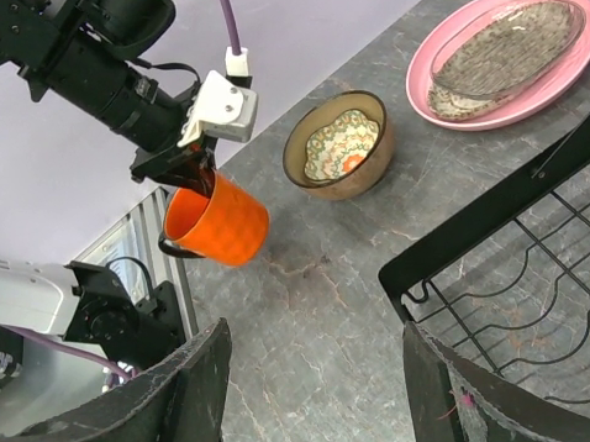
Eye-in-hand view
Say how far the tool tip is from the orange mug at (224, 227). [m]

0.375 meters.

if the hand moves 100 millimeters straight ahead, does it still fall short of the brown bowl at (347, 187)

Yes.

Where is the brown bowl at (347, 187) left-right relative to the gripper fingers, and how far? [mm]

30 millimeters right.

